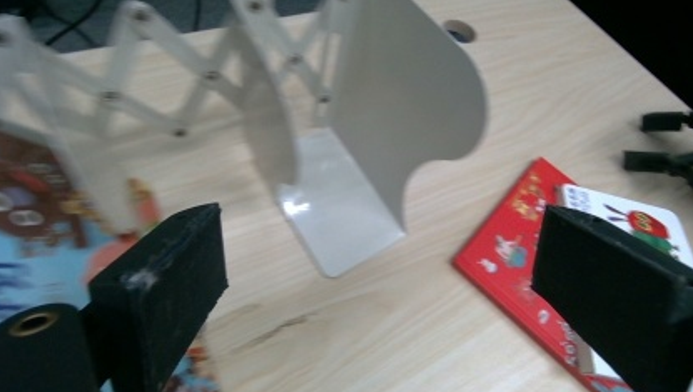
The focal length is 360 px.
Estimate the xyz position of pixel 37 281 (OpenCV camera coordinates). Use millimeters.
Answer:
(-154, 43, 179)

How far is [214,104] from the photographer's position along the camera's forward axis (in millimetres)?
361

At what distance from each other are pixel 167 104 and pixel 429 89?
26.0 centimetres

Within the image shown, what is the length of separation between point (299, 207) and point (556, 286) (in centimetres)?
25.2

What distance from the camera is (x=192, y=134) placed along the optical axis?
339 millimetres

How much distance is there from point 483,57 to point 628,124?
20.7 cm

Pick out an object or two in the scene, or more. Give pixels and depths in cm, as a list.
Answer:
- white folding book rack [361,114]: 30.5 cm
- red book [515,247]: 32.9 cm

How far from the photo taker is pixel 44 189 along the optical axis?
0.691ft

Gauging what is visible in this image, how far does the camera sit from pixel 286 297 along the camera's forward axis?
0.282 meters

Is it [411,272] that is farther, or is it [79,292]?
[411,272]

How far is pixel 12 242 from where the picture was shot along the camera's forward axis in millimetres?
179

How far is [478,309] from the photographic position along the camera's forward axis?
305 millimetres

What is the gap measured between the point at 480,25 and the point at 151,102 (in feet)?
1.463

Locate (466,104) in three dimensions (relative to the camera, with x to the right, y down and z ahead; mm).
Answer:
(68, -52, 205)

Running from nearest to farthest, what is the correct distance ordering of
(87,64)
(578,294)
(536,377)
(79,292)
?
(578,294) → (79,292) → (536,377) → (87,64)

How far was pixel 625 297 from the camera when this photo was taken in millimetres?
69

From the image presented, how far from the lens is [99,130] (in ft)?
0.799

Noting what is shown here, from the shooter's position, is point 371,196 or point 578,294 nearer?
point 578,294
